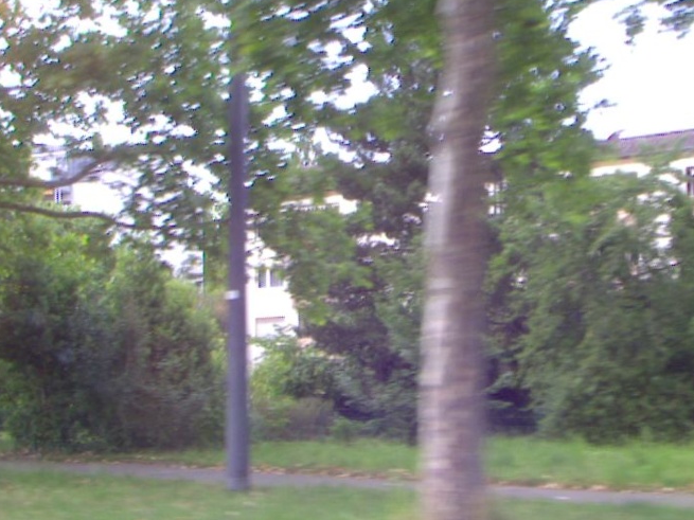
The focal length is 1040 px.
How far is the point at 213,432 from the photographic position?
956 inches

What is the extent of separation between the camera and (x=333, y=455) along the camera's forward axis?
21081mm

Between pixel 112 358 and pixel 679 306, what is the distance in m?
13.4

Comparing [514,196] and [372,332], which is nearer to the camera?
[514,196]

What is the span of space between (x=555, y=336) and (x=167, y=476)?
11594 mm

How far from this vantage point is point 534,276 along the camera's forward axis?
82.3 ft

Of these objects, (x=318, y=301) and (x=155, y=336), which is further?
(x=155, y=336)

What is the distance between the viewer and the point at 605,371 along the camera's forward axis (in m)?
23.0

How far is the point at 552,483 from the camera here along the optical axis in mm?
16853

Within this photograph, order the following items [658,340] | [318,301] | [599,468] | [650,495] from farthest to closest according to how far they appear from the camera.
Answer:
[658,340], [318,301], [599,468], [650,495]

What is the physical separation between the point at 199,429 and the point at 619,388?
9859 millimetres

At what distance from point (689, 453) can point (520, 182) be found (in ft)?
27.1

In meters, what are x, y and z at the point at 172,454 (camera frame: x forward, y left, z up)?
(22.88, 3.83, -4.14)

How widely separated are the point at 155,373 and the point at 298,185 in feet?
34.0

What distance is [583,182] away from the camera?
45.4 feet

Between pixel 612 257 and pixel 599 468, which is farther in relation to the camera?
pixel 612 257

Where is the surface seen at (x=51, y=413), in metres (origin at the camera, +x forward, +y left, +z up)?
(26.09, 7.31, -3.69)

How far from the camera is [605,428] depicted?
22627mm

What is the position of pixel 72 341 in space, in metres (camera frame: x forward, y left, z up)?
(25.84, 6.66, -1.94)

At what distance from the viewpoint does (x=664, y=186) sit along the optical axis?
72.8 feet

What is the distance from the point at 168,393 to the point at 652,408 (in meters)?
12.9

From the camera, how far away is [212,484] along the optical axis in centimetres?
1746

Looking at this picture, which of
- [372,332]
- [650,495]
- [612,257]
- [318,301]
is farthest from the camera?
[372,332]
